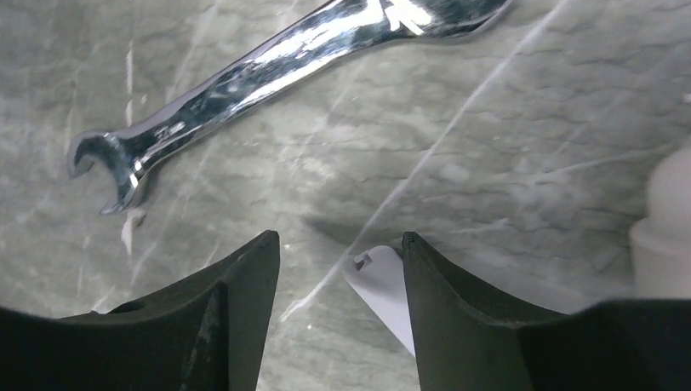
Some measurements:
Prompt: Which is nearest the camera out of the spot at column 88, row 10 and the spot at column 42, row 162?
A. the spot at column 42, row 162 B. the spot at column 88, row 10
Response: B

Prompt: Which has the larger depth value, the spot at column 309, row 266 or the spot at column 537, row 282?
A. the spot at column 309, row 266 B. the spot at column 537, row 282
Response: A

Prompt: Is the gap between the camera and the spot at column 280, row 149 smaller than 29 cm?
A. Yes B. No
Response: A

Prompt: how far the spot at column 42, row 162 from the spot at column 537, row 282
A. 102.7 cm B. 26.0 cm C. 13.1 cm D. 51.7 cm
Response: B

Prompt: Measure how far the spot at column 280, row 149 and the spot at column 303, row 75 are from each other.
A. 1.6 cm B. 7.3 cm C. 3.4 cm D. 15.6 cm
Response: C

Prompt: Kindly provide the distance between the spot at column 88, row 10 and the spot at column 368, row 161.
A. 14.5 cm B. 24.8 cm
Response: A

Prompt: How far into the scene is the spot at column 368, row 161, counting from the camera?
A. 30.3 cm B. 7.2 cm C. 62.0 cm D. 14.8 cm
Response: D

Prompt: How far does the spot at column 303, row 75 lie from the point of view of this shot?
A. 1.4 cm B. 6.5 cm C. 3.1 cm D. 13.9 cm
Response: D

